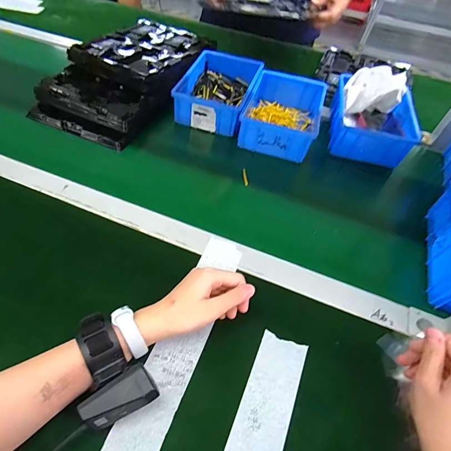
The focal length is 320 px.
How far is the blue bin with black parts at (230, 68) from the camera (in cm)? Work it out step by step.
Edges: (229, 54), (197, 129)
Physical size ~ 17.0 cm
Apparent size = sqrt((229 - 197)**2 + (129 - 54)**2) = 82 px
Distance = focal length * physical size / apparent size = 320 * 17.0 / 82 = 66.3 cm
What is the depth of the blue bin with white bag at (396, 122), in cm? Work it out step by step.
Edges: (330, 113), (421, 132)
Physical size ~ 17.9 cm
Apparent size = sqrt((421 - 330)**2 + (132 - 113)**2) = 93 px
Distance = focal length * physical size / apparent size = 320 * 17.9 / 93 = 61.6 cm
